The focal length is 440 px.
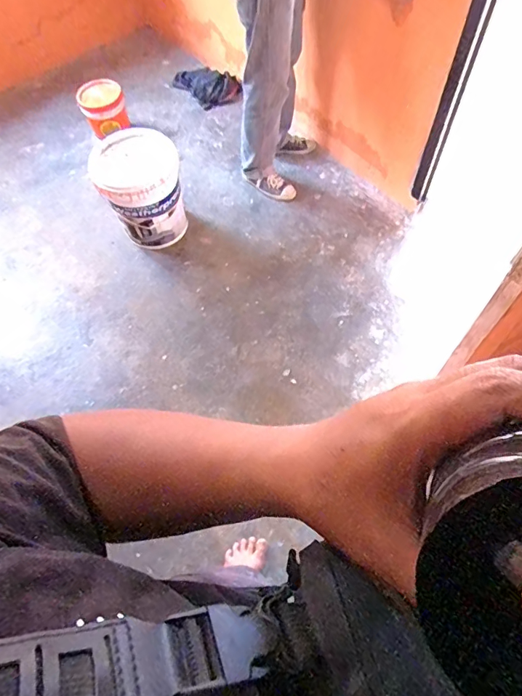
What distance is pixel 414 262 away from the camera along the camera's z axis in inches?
59.19

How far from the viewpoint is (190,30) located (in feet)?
6.622

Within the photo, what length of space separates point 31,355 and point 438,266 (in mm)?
1365

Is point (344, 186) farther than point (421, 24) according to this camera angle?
Yes

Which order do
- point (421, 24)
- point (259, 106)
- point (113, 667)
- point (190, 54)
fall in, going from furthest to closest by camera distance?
point (190, 54)
point (259, 106)
point (421, 24)
point (113, 667)

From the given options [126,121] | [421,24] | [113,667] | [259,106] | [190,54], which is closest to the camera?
[113,667]

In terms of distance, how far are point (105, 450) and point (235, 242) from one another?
1319 mm

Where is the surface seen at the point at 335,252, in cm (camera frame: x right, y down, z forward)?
(26.1, -33.4, 153.1)

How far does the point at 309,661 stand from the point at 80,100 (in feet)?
5.592

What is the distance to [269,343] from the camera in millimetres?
1387

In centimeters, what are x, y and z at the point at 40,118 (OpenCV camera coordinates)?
(-76.8, -80.1, 152.4)

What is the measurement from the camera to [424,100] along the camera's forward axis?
1316 mm

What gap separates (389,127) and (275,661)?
1.608m

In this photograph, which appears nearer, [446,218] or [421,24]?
[421,24]

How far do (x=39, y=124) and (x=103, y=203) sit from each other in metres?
0.397

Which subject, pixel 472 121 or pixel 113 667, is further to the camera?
pixel 472 121

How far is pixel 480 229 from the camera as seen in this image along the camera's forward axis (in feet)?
4.751

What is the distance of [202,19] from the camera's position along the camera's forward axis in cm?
200.7

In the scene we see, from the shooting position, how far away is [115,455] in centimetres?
28.8

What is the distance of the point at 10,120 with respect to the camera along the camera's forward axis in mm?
1480

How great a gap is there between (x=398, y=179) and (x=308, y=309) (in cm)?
57.2

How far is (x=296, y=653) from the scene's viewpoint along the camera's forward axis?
195mm

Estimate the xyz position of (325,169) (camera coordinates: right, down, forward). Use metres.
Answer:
(0.245, -0.678, 1.664)
